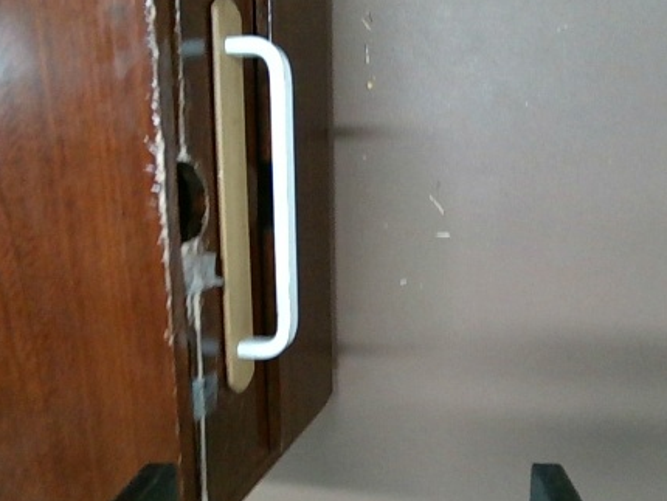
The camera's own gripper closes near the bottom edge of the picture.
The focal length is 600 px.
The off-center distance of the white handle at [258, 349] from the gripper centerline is six centimetres left.
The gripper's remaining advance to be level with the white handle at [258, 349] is fifteen centimetres.
